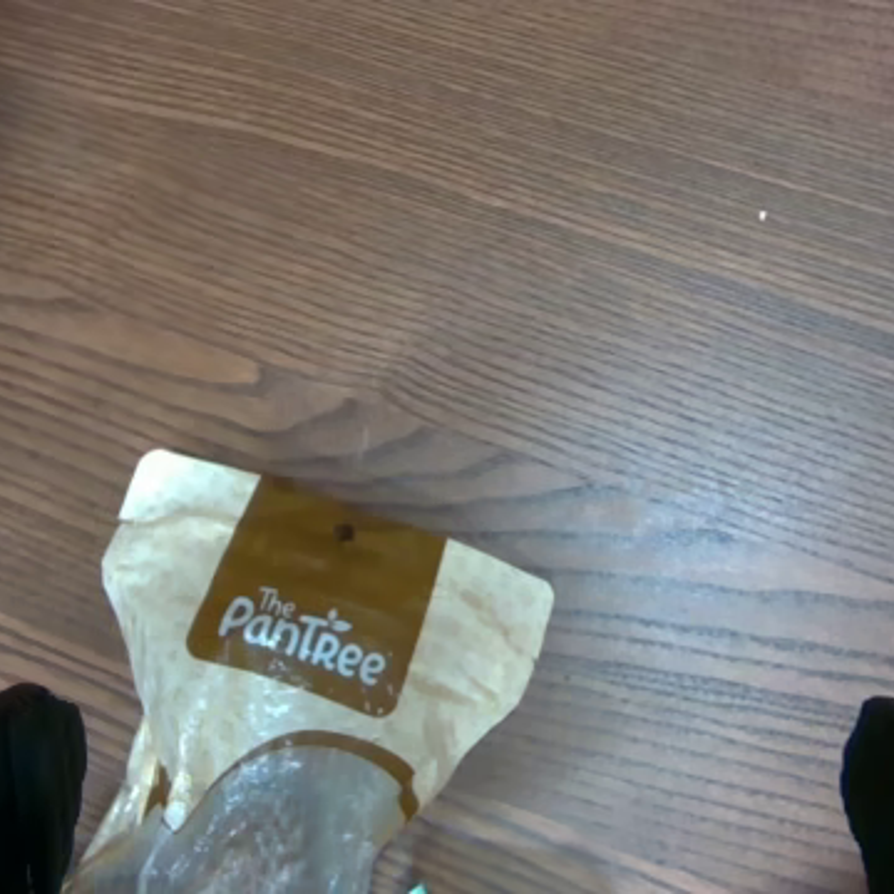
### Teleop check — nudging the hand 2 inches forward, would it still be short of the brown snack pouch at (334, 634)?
yes

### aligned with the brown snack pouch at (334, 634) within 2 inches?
no

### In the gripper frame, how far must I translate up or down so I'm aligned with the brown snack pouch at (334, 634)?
3.6 inches down

